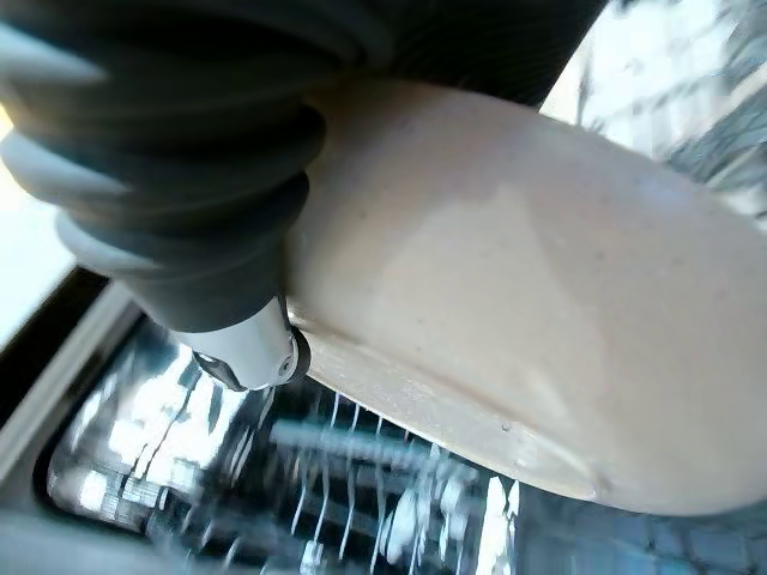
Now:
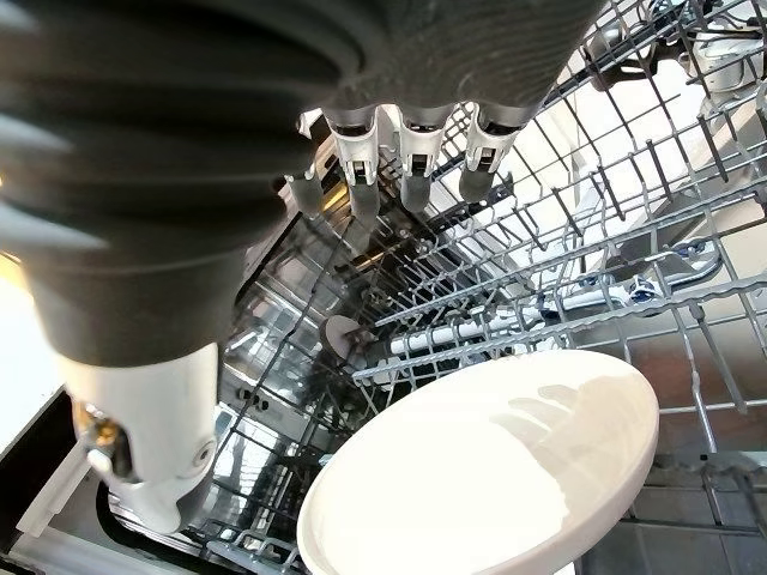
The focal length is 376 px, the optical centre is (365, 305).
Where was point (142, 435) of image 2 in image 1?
on the gripper
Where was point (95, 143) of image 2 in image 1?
on the gripper
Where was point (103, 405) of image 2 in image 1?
on the gripper
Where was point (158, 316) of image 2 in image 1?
on the gripper
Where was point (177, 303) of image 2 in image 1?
on the gripper
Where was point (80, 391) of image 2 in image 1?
on the gripper
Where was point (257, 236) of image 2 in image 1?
on the gripper
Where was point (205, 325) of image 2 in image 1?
on the gripper
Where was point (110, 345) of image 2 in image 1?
on the gripper
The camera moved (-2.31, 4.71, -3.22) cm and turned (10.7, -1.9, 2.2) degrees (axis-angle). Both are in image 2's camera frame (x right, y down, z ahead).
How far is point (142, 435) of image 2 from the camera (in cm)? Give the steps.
Match in image 1: it moves with the camera, so can't triangulate
Estimated depth ≈ 7.5 cm
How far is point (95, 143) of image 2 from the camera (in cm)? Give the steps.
Match in image 1: it moves with the camera, so can't triangulate
Estimated depth ≈ 4.7 cm
